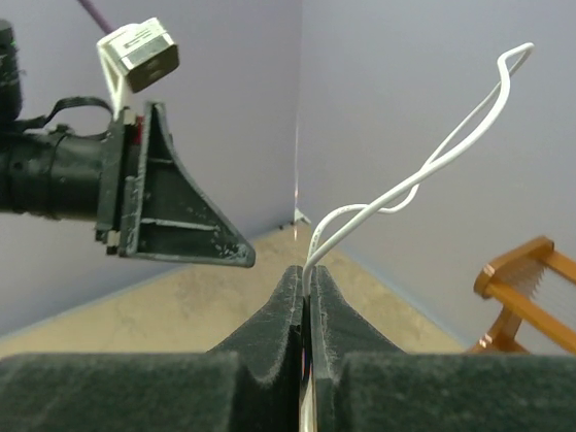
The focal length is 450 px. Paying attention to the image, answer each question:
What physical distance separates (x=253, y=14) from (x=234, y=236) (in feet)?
1.883

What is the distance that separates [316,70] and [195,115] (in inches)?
9.19

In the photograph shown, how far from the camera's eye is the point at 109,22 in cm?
64.0

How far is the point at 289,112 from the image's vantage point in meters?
0.899

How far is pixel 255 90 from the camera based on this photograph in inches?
32.60

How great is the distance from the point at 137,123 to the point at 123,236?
0.244 ft

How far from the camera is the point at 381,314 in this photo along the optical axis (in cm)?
76.3

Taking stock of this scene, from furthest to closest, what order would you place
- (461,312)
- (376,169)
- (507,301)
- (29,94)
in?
(376,169)
(461,312)
(29,94)
(507,301)

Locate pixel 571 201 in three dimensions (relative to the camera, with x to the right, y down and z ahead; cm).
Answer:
(33.0, -1.7, 50.1)

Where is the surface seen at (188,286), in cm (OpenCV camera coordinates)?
(-18.1, 12.8, 82.0)

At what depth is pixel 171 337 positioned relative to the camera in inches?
28.34

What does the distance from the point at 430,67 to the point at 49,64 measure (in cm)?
51.7

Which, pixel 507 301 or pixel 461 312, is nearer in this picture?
pixel 507 301

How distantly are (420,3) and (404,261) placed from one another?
406mm

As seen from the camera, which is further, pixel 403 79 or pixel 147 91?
pixel 147 91

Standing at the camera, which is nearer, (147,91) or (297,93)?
(147,91)

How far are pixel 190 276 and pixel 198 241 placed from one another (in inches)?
22.32

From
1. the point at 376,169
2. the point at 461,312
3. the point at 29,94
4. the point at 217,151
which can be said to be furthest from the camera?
the point at 217,151

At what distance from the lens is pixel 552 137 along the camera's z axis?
49.8 cm

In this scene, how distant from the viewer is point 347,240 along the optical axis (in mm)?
895

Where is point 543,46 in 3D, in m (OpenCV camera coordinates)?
(0.281, -0.186, 0.479)

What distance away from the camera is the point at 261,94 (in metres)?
0.839

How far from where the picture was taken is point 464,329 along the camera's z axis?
2.299 ft
